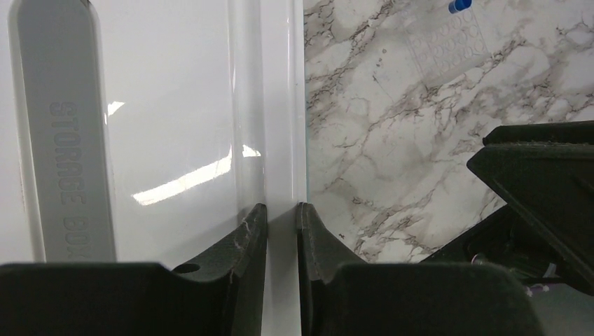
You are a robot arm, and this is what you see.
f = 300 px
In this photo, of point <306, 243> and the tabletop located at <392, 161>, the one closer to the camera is point <306, 243>.
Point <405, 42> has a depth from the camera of 37.2 centimeters.
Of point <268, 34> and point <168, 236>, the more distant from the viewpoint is point <168, 236>.
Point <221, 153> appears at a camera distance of 14.7 centimeters.
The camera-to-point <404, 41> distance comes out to 37.1 centimeters.
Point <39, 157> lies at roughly 13.4 centimeters from the camera.
